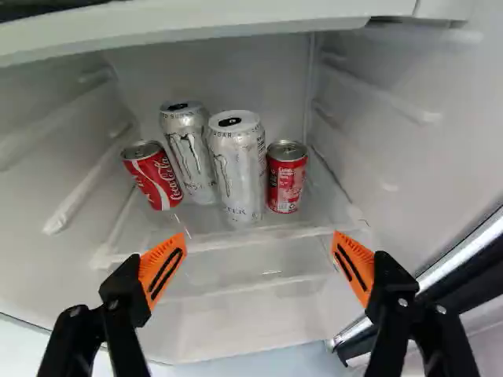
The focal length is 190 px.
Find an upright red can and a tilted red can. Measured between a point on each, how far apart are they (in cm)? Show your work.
Upright red can: at (286, 179), depth ≈ 25.7 cm
Tilted red can: at (152, 176), depth ≈ 27.2 cm
Offset in the image plane ≈ 19.3 cm
Depth offset = 27.2 - 25.7 = 1.5 cm
Straight-line distance = √(offset in the image plane² + depth offset²) = √(19.3² + 1.5²) = 19.4 cm
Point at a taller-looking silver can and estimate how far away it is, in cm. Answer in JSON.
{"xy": [236, 168], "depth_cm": 20.8}
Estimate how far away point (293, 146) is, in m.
0.260
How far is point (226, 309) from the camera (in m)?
0.534
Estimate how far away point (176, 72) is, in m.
0.343
